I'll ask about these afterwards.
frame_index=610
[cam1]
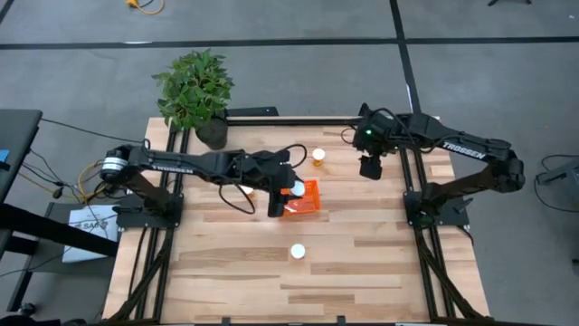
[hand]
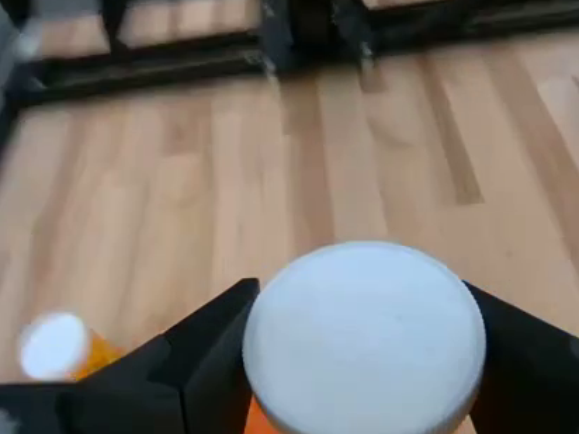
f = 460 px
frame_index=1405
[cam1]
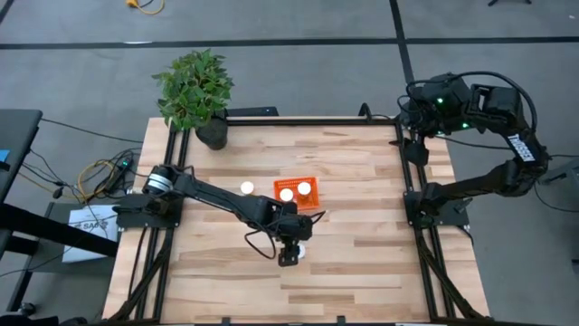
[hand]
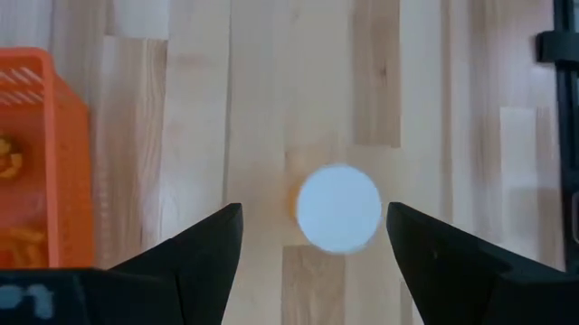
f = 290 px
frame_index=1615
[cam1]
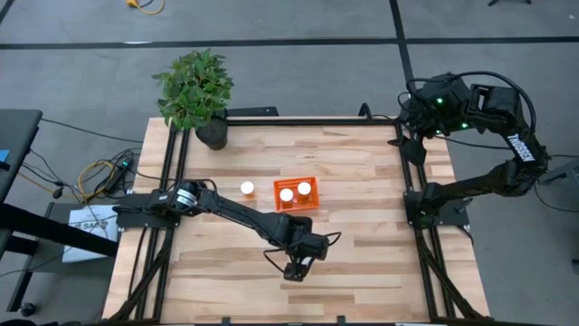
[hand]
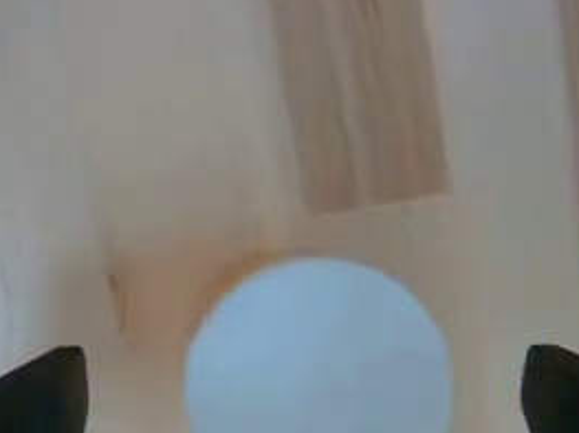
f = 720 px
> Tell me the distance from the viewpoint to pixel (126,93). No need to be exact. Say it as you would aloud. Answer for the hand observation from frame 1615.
One hundred seventy-eight millimetres
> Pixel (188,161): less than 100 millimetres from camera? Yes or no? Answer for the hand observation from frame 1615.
No
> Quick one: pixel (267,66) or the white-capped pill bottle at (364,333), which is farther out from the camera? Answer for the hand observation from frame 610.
Pixel (267,66)
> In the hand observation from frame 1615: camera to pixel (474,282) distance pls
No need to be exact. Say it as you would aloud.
One hundred eighty-eight millimetres
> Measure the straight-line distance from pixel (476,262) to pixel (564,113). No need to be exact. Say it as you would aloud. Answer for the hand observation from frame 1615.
Forty-five millimetres
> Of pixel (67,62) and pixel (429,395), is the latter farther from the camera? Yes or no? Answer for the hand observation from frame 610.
No
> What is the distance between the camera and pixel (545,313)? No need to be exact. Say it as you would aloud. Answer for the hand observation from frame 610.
Three hundred twenty-four millimetres
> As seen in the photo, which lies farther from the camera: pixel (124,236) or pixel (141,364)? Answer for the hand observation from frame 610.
Pixel (124,236)
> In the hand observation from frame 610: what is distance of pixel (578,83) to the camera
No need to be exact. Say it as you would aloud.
Four hundred forty-eight millimetres
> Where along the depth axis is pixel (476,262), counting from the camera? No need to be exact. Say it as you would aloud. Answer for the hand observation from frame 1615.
One hundred eighty-eight millimetres
